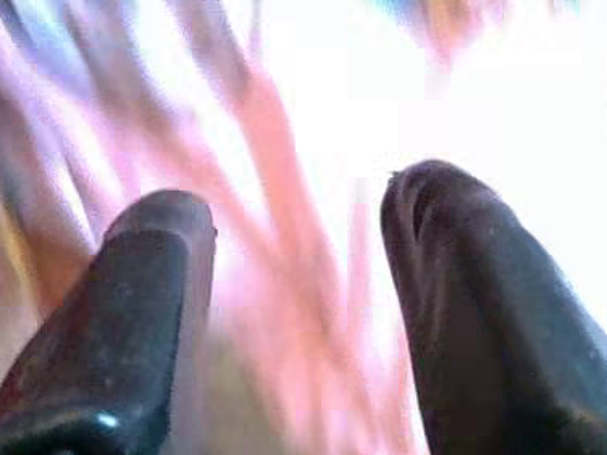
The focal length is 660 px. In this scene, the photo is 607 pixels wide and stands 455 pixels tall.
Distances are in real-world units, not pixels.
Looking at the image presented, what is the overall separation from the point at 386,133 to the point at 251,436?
18.7cm

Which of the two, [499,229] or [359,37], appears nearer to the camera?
[499,229]

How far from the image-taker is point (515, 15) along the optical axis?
1.230ft

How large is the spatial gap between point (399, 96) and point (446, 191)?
28.0 cm

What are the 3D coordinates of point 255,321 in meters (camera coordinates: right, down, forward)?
(-0.026, 0.050, 0.335)

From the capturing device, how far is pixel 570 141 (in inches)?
14.47

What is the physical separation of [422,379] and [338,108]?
0.913 feet

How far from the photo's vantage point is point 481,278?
0.220ft

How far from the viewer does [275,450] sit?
0.357 m

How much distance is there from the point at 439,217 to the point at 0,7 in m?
0.342

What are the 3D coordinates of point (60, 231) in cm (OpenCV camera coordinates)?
(-12.8, 0.3, 33.4)

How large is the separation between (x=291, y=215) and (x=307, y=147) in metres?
0.037

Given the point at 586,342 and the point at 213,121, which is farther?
the point at 213,121

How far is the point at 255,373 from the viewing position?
1.118 feet

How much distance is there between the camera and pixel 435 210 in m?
0.083

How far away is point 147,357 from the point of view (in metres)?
0.060

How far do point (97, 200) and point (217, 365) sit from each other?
0.111 meters

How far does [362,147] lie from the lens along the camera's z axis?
34.1cm

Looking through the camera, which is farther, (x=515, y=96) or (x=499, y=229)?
(x=515, y=96)

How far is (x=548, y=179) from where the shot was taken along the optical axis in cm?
35.8

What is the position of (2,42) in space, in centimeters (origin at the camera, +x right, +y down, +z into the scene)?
(-16.0, -9.7, 34.2)
